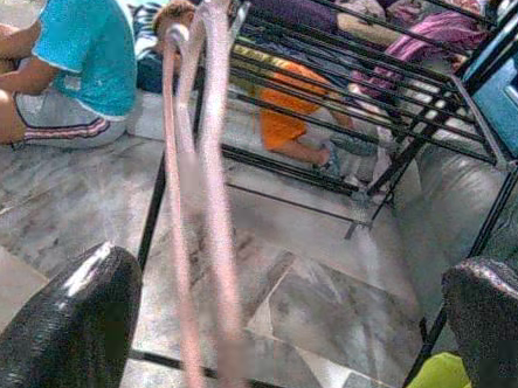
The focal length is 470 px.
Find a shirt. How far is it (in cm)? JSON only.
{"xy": [87, 39], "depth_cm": 109.0}
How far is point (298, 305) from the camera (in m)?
1.115
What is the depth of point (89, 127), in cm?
123.3
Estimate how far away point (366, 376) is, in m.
1.031
